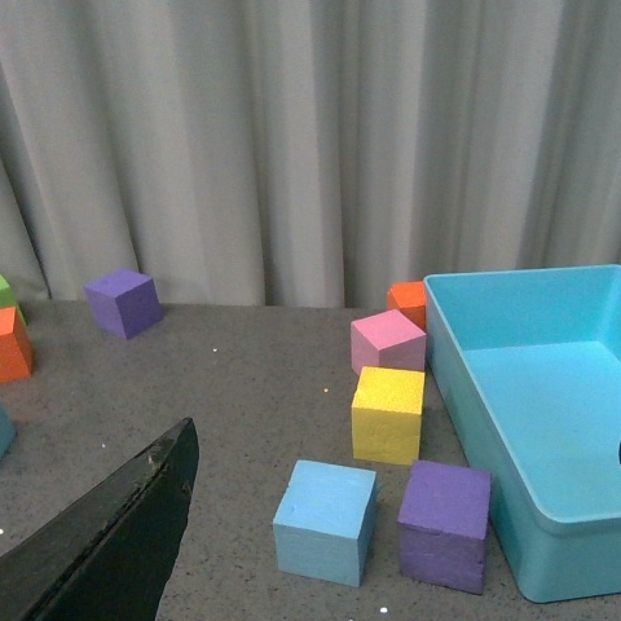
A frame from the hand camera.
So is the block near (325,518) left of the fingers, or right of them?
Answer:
Left, that's it.
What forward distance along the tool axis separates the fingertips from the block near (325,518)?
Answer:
Roughly 15.8 cm.
